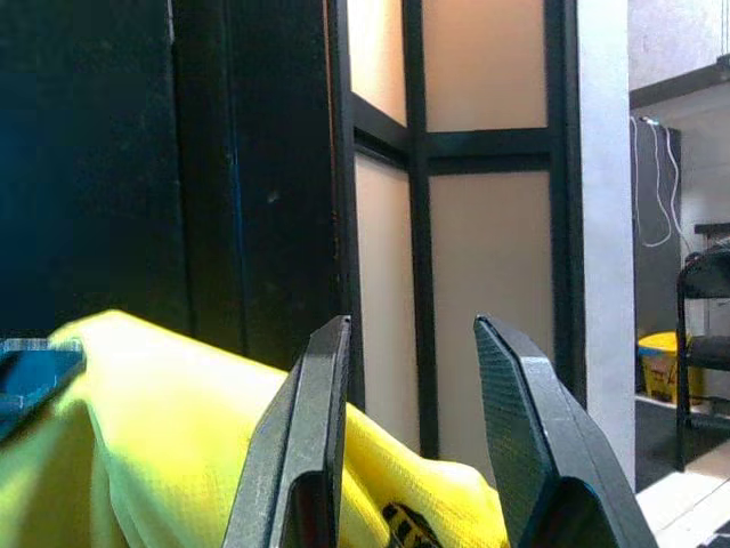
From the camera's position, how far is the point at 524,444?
77 mm

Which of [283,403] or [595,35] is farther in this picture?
[595,35]

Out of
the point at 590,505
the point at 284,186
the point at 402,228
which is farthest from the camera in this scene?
the point at 402,228

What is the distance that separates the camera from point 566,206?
97.0 centimetres

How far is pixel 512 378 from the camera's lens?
8.5cm

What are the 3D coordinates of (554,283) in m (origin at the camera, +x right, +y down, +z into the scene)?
(0.396, 0.030, 0.960)

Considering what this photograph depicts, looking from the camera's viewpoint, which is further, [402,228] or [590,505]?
[402,228]

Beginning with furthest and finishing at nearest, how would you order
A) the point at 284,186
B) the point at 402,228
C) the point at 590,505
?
the point at 402,228, the point at 284,186, the point at 590,505

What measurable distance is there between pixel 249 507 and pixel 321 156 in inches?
15.20

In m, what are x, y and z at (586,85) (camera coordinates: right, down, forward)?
(0.454, -0.376, 0.938)

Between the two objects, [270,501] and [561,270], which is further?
[561,270]

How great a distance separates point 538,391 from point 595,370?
3.351 feet

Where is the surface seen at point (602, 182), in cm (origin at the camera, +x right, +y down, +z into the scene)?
(52.0, -19.1, 100.4)

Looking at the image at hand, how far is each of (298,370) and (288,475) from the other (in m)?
0.022

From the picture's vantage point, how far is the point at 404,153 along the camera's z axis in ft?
2.974

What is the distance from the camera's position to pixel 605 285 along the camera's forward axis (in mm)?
1002

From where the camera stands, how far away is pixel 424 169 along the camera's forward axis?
93.1 centimetres

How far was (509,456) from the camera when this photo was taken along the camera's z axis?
0.084 m

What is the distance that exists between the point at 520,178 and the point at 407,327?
38.2cm

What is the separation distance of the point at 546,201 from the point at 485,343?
3.070 ft

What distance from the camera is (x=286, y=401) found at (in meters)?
0.080

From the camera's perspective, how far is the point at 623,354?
3.385 feet

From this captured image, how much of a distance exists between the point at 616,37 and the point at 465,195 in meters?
0.460
